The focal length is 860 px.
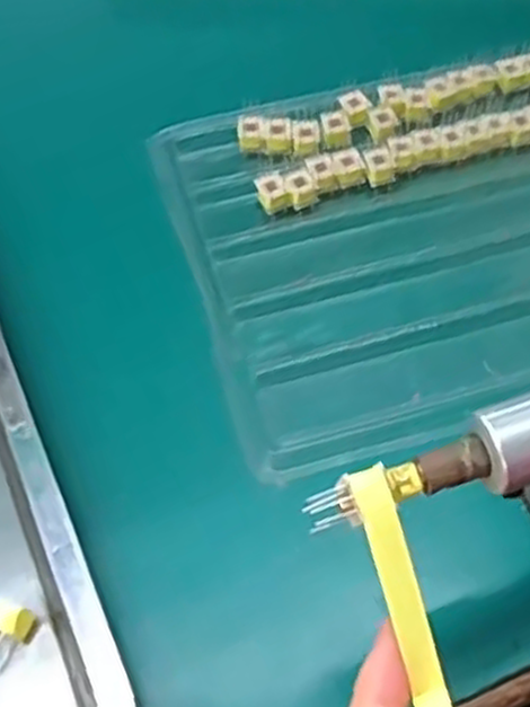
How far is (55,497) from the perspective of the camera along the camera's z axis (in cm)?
33.9

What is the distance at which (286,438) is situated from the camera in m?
0.367

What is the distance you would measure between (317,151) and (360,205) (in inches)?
1.40

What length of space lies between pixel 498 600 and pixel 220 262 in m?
0.202

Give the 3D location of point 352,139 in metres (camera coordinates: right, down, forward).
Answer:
(0.047, -0.114, 0.458)

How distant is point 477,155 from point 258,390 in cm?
18.3

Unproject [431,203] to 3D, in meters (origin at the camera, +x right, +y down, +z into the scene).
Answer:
(0.089, -0.079, 0.450)

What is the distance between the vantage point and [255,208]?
1.438 ft

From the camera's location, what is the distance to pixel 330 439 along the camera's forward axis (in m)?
0.370

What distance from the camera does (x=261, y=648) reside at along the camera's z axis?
32.6 centimetres

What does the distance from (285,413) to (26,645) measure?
0.135 m

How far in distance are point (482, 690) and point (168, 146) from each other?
30.0 centimetres

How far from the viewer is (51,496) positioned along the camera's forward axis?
1.113 ft

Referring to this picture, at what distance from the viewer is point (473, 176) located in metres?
0.455

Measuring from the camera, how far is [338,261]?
43.0cm

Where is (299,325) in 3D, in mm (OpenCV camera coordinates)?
(17, -13, 402)

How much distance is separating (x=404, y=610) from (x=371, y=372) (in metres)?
0.171

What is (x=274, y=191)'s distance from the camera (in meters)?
0.426
